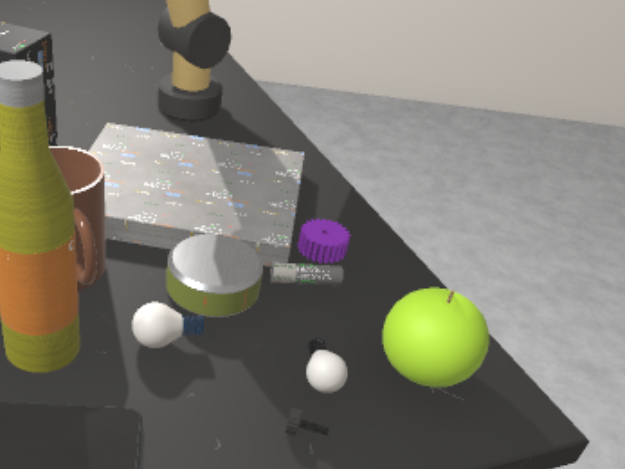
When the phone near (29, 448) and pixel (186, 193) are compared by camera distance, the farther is pixel (186, 193).
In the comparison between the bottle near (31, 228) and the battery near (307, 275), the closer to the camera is the bottle.
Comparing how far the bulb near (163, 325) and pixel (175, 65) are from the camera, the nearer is the bulb near (163, 325).
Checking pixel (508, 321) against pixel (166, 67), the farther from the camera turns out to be pixel (508, 321).
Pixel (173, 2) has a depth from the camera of 83.5 centimeters.
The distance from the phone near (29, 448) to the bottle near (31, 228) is 15.1 centimeters.
